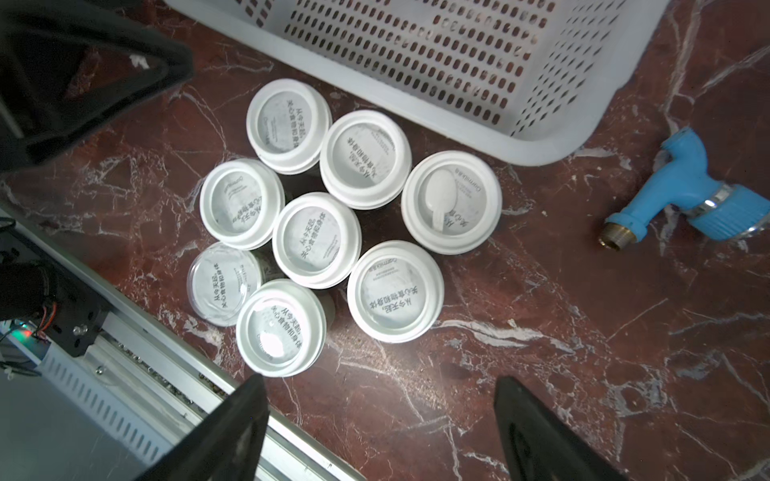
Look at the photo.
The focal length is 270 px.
Tell me the sideways offset of the blue hose fitting at (686, 195) relative to the end effector. Measure in inches. Just the number. Count right as positive. -> 9.6
Estimate the distance between the camera and the blue hose fitting at (686, 195). Measure in inches. Just the number. -> 8.5
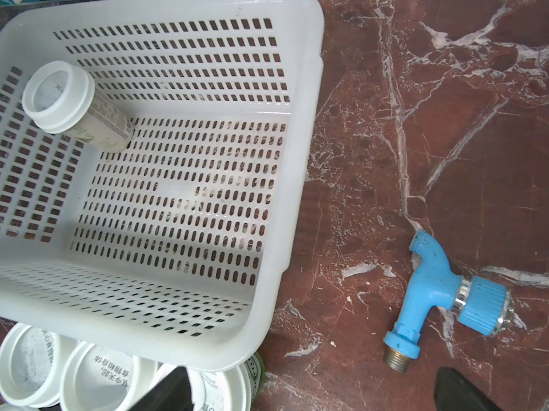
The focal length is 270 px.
Tell me the sideways offset of the blue tap at (437, 291) relative to the end effector. Measure in inches. Just the number. Positive means right. -> 3.9
Estimate the distance between the camera and the blue tap at (437, 291). Measure in inches. Just the number. -> 8.4
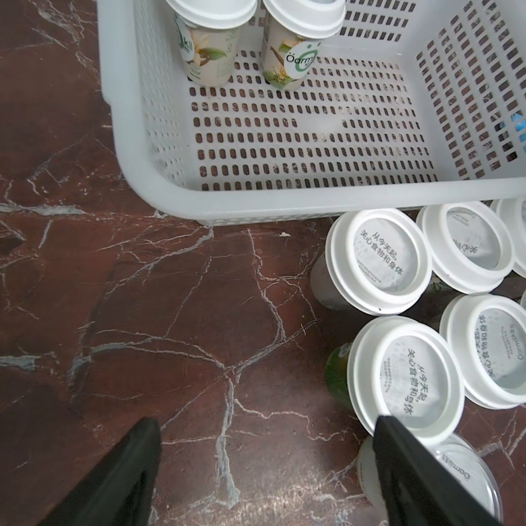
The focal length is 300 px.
Tell me the sideways offset of the white basket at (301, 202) relative to the end effector. Measure in inches. Just the number. Count right as positive. -> 0.7
Estimate the distance between the camera and the white basket. Measure in inches. Just the number. -> 6.1
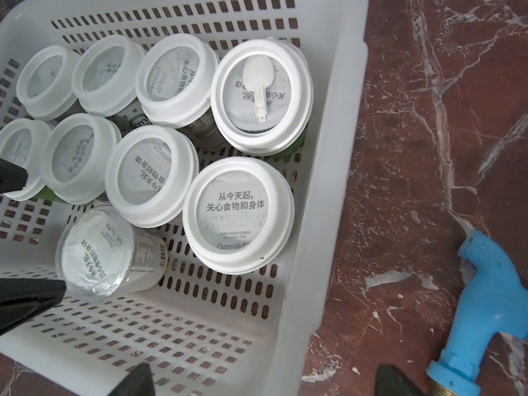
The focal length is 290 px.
Tell me the sideways offset of the blue tap at (495, 301) relative to the end effector. Measure in inches. Just the number. Use signs: + is right. -> 5.6
Estimate the distance between the camera and the blue tap at (495, 301). Measure in inches. Just the number. -> 7.0
